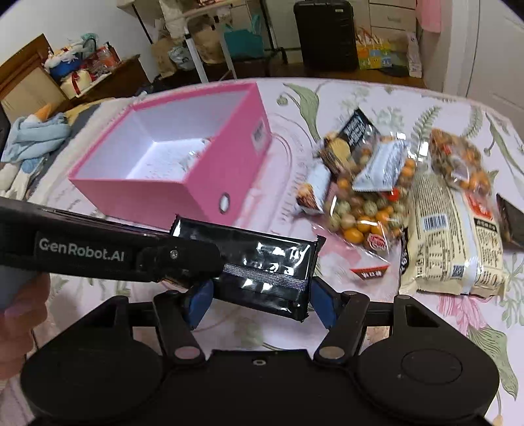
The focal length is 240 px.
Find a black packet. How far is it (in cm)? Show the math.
Pixel: (268, 271)
Opposite edges: (231, 302), (248, 230)
Span in pixels = √((248 − 231)² + (302 − 230)²) = 74 px
Real span ≈ 4.5 cm
Depth = focal length × real span / span in pixels = 240 × 4.5 / 74 = 14.6 cm
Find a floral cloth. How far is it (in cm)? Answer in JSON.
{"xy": [303, 108], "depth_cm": 42.0}
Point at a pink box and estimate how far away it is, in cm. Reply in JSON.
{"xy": [179, 116], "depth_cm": 40.2}
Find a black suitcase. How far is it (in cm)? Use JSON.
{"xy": [324, 24], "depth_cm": 105.8}
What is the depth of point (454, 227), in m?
0.194
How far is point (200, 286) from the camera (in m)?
0.122
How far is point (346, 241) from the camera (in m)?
0.260
